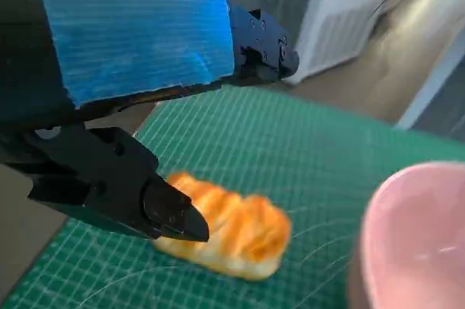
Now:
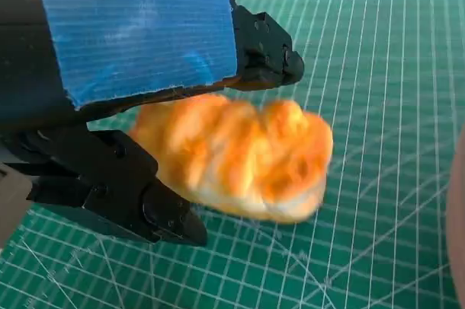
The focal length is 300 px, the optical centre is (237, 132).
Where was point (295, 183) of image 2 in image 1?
[269, 252]
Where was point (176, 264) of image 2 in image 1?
[173, 307]
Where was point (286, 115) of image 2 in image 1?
[263, 209]
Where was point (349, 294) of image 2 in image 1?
out of view
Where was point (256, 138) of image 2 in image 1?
[244, 220]
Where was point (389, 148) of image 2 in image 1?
[317, 235]
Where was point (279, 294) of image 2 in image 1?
out of view
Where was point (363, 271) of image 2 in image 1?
out of view
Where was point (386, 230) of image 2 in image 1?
[313, 290]
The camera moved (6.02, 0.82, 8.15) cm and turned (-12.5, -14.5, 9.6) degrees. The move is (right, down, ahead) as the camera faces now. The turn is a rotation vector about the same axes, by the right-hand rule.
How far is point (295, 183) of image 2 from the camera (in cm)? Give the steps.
Match in image 1: (269, 252)
Lens distortion: small
Without the rotation = (269, 252) rotated by (12.5, 14.5, -9.6) degrees = (360, 173)
Parallax in x = 360 - 295 = 65 px
Pixels from centre = 360 - 237 = 123 px
Depth = (focal length * move right - pixels from centre * move ahead) / parallax = (300 * 6.02 - 123 * 8.15) / 65 = (1806 - 1002.45) / 65 = 803.55 / 65 = 12.4 cm
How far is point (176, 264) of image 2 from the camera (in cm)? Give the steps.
Match in image 1: (173, 307)
Lens distortion: small
Without the rotation = (173, 307) rotated by (12.5, 14.5, -9.6) degrees = (274, 228)
Parallax in x = 274 - 176 = 98 px
Pixels from centre = 274 - 237 = 37 px
Depth = (focal length * move right - pixels from centre * move ahead) / parallax = (300 * 6.02 - 37 * 8.15) / 98 = (1806 - 301.55) / 98 = 1504.45 / 98 = 15.4 cm
